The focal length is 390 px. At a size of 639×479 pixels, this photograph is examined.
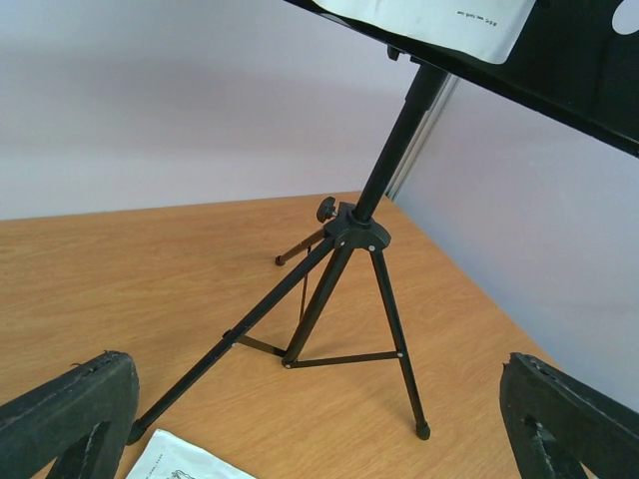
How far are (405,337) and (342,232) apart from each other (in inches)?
14.36

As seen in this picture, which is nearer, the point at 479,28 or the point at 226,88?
the point at 479,28

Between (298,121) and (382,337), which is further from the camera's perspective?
(298,121)

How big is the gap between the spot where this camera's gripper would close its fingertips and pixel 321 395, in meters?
0.466

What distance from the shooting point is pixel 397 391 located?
0.569 meters

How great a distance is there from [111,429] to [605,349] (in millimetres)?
857

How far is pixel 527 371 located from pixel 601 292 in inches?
30.64

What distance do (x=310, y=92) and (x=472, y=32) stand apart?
52.1cm

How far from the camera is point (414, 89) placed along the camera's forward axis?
0.289 meters

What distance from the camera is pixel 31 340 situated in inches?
17.98

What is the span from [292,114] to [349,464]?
1.869 ft

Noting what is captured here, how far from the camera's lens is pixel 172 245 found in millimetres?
643

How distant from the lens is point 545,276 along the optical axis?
2.529 ft

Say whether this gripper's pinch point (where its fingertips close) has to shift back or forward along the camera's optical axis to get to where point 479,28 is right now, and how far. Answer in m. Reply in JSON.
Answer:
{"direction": "forward", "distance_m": 0.126}

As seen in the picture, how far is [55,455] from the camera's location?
0.067m

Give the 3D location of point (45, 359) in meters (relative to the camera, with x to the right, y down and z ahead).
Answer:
(-0.312, 0.142, 0.445)

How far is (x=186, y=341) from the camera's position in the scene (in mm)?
521

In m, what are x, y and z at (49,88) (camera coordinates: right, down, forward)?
(-0.340, -0.189, 0.493)

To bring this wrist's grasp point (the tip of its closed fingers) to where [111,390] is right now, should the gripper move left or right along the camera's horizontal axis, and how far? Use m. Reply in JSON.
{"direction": "left", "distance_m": 0.045}

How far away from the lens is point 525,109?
2.519 feet

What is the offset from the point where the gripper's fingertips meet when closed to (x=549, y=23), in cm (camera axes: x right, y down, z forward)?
(13.3, -15.6, 12.6)

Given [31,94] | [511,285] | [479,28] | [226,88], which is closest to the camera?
[479,28]

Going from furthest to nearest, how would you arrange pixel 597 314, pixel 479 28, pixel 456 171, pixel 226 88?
pixel 456 171
pixel 597 314
pixel 226 88
pixel 479 28

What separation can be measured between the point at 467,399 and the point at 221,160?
575 millimetres

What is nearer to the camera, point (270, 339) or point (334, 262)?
point (334, 262)

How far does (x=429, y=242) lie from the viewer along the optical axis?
916mm

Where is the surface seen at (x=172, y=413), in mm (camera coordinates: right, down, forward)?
(-166, 204, 447)
